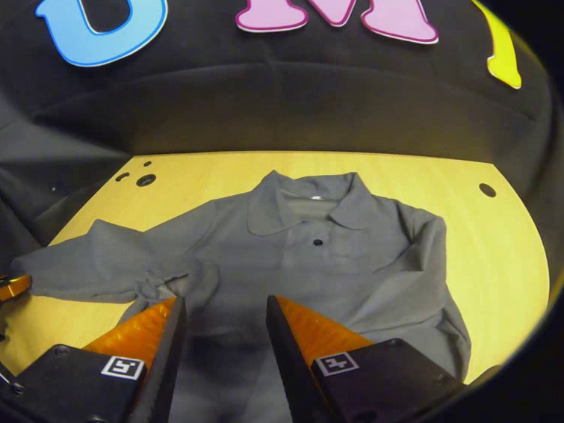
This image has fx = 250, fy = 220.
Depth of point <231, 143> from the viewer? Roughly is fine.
56 centimetres
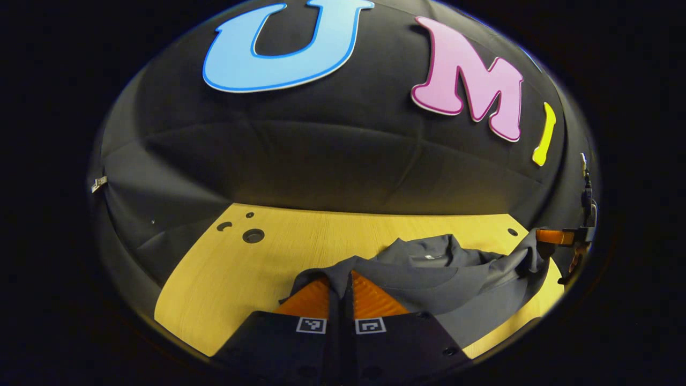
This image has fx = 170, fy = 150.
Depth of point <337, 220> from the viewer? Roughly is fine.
44 centimetres
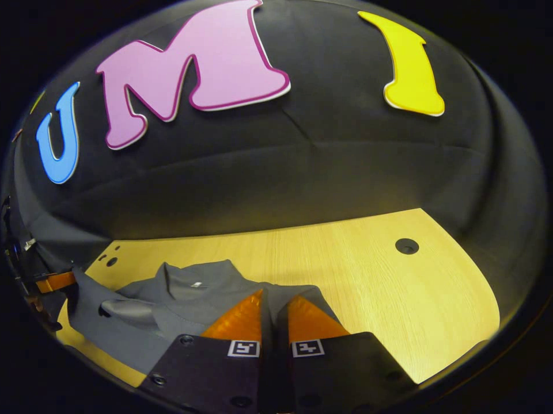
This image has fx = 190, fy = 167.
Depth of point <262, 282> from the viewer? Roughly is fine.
30 centimetres
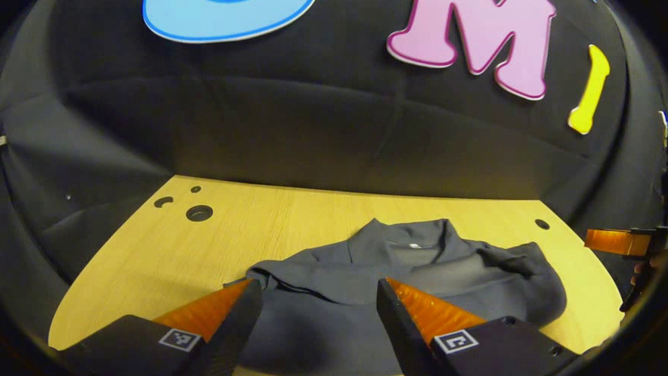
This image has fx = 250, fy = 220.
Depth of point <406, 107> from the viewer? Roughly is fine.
37 centimetres
